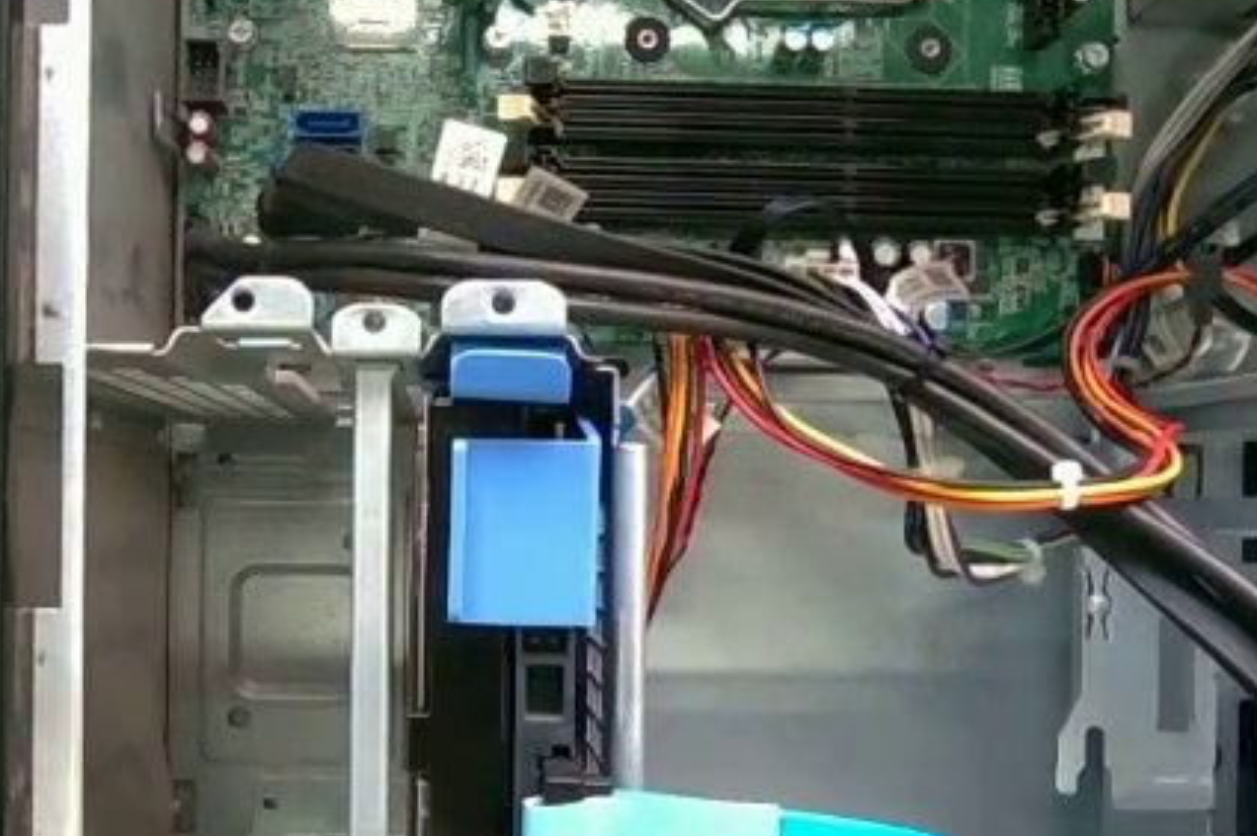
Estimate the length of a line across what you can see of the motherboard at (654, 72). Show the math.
Physical span ≈ 24.3 cm
Edge pixels: (185, 72), (1113, 72)
Apparent span = 1113 - 185 = 928 px
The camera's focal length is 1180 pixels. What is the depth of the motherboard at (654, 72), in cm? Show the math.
Depth = focal length · physical span / apparent span = 1180 · 24.3 / 928 = 30.9 cm
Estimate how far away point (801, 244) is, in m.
0.31
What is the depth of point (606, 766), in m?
0.17
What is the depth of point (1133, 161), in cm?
31.8
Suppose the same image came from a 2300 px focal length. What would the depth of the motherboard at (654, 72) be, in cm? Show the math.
Depth = focal length · physical span / apparent span = 2300 · 24.3 / 928 = 60.2 cm
